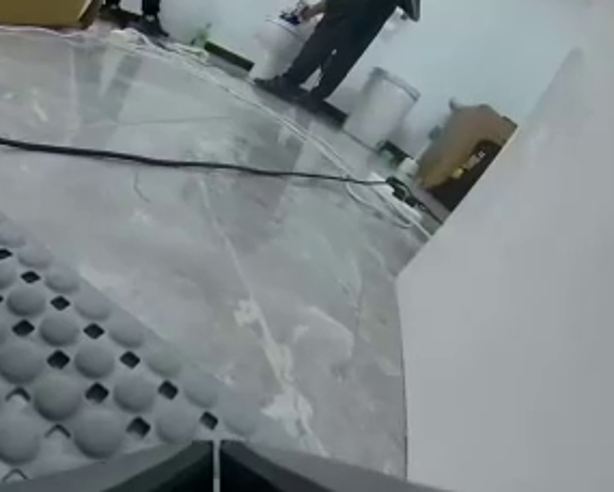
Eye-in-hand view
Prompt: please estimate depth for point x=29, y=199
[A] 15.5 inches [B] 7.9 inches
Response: B

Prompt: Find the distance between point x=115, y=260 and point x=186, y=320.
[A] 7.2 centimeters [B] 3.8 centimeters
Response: A

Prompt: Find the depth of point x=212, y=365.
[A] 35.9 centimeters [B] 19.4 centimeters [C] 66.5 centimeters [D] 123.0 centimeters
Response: B

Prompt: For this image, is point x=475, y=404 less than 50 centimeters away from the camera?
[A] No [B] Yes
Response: B

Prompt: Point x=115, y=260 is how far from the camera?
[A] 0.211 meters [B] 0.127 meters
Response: A

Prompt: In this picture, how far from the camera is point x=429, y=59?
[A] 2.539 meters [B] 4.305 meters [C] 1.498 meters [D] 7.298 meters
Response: A

